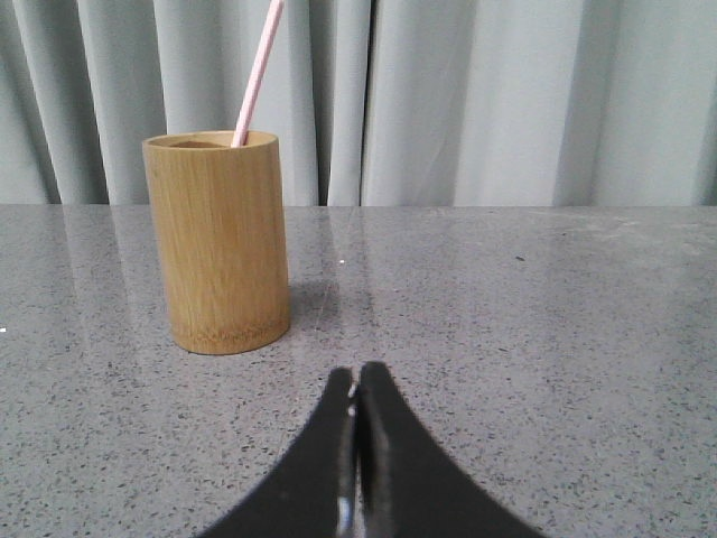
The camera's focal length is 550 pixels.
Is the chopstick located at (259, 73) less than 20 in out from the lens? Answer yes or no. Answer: yes
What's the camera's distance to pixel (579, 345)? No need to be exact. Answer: 14 in
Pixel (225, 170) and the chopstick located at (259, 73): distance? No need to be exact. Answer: 4 in
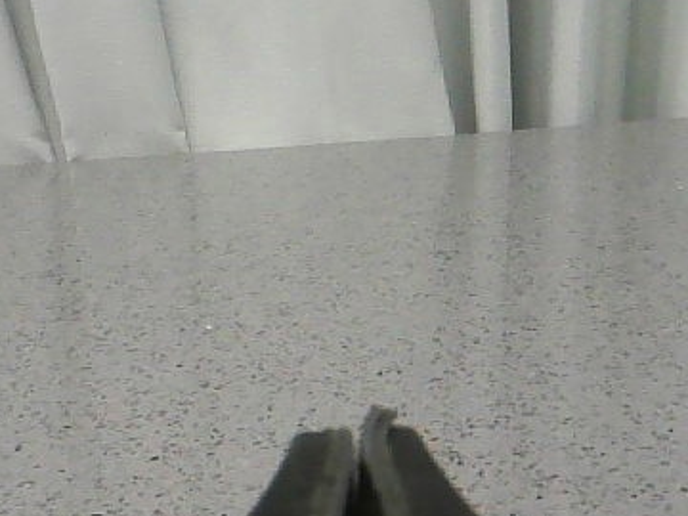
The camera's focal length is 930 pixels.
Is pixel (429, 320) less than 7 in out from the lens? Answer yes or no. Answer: no
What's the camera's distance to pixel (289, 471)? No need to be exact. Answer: 4 in
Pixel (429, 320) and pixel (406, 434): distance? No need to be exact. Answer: 11 in
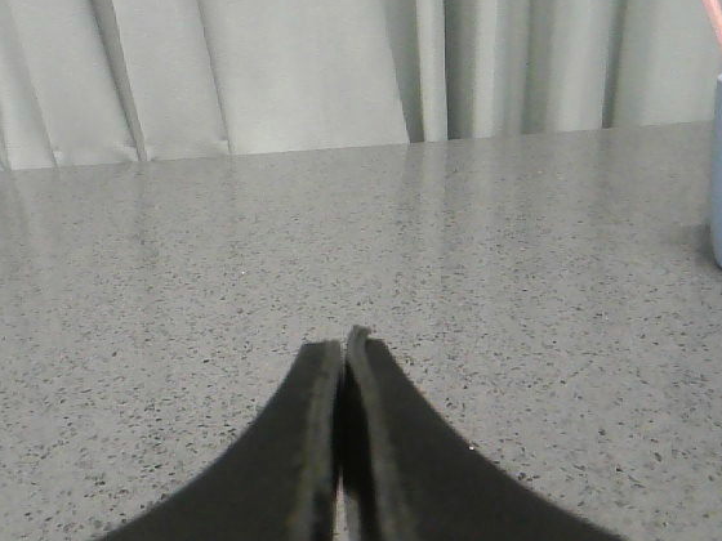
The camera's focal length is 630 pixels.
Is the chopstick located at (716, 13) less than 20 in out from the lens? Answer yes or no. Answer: yes
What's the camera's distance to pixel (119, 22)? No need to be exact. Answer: 24 in
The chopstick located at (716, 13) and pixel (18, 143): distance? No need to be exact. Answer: 25 in
